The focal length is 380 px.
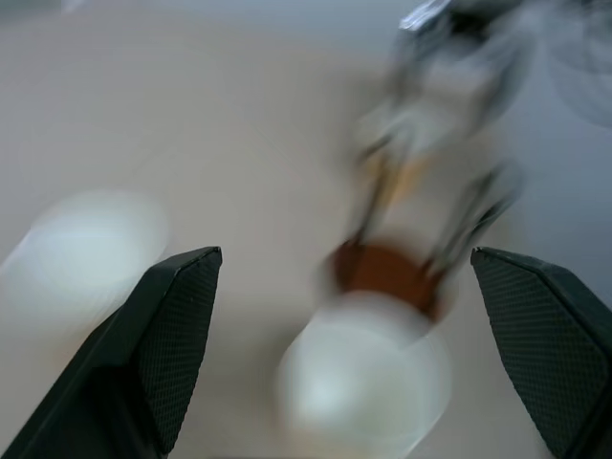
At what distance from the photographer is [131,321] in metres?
0.063

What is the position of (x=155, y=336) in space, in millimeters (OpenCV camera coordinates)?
(-25, 18, 63)

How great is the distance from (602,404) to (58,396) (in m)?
0.084

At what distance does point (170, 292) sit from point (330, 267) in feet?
0.833

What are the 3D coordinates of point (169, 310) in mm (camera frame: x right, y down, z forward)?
(-25, 14, 69)

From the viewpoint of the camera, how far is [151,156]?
38.8cm

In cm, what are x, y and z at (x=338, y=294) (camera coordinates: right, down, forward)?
(2.6, 5.0, 29.8)

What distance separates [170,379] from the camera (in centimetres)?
6.9

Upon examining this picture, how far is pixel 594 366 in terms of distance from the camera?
0.198 ft

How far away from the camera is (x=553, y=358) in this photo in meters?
0.070

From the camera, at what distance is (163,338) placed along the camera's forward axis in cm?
6.6

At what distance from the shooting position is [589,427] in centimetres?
6.2

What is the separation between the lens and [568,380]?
6.6 cm

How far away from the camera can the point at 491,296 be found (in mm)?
95

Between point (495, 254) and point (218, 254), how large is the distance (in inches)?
2.83

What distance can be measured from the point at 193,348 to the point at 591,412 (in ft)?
0.244

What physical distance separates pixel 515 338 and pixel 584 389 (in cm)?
2.1
